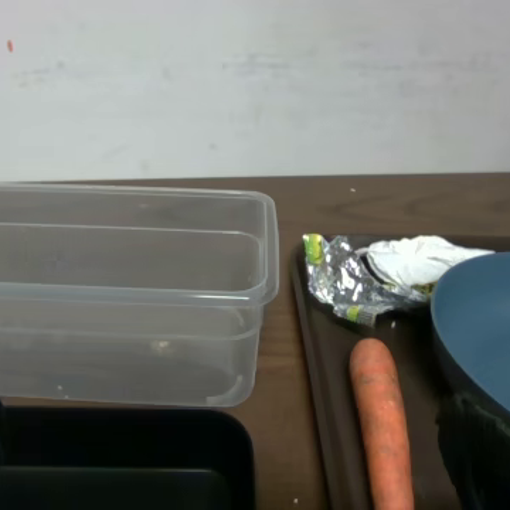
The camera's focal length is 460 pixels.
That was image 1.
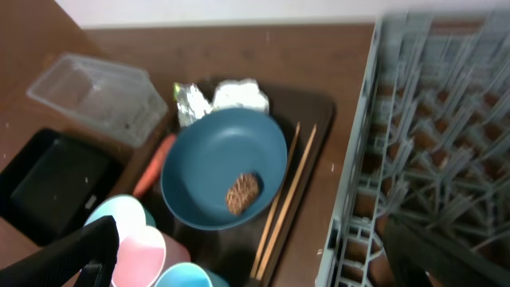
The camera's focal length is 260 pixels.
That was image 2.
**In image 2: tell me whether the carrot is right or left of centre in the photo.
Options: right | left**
left

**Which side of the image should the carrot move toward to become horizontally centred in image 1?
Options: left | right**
left

